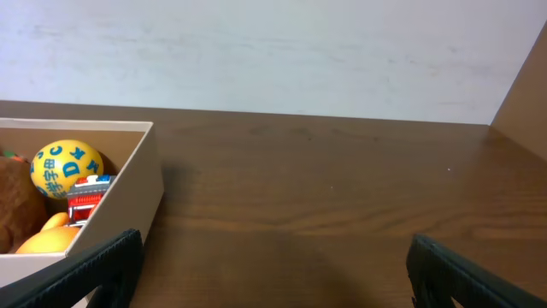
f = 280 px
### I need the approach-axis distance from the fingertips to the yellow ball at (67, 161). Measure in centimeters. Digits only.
17.0

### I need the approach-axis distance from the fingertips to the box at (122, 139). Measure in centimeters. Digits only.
22.3

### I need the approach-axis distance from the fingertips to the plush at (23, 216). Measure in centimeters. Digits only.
12.8

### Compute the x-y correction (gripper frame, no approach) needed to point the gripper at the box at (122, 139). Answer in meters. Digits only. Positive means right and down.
[-0.173, 0.048]

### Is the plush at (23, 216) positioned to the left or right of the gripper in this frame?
left

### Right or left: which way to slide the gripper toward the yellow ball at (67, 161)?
left

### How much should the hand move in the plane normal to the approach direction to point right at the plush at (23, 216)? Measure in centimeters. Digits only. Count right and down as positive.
[-22.4, 8.4]

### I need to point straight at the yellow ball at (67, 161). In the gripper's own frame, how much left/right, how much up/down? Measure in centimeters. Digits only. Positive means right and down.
[-20.2, 4.9]

